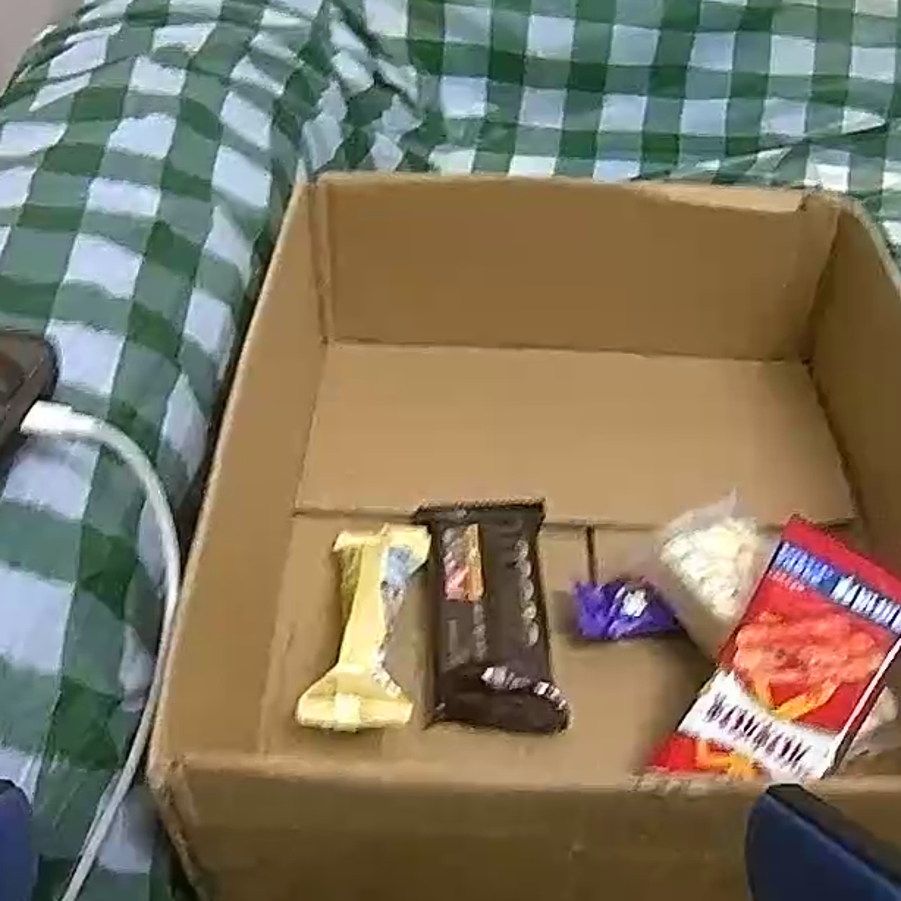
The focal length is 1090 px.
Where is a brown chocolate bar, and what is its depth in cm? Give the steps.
Position in the image: (492, 614)
Opposite edges: (428, 624), (546, 617)
Size in the image = sqrt((546 - 428)^2 + (624 - 617)^2) = 118 px
True size: about 4.7 cm
Distance = focal length * true size / size in the image = 1090 * 4.7 / 118 = 43.4 cm
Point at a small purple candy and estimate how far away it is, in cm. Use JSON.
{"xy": [621, 609], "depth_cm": 42.6}
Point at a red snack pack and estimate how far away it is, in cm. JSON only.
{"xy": [797, 672], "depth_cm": 36.7}
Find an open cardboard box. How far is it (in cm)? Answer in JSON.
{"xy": [621, 856], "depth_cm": 29.4}
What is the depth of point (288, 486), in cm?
48.0
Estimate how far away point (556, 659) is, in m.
0.43
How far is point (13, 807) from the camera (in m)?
0.12
